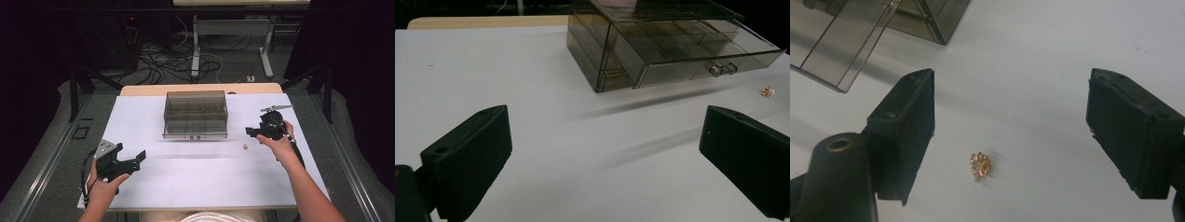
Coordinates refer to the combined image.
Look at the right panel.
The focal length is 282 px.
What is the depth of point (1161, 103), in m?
0.07
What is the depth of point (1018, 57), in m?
0.22
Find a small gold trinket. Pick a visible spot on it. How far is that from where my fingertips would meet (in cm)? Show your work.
Where the fingertips would meet: pixel (1009, 88), depth ≈ 11.2 cm
Small gold trinket: pixel (981, 165), depth ≈ 18.3 cm
Forward = object depth − fingertip depth = 18.3 − 11.2 = 7.1 cm
Right of the fingertips ≈ -1.2 cm
Down from the fingertips ≈ 5.5 cm
Distance = √(forward² + right² + down²) = √(7.1² + (-1.2)² + 5.5²) = 9.1 cm
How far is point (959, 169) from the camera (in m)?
0.19
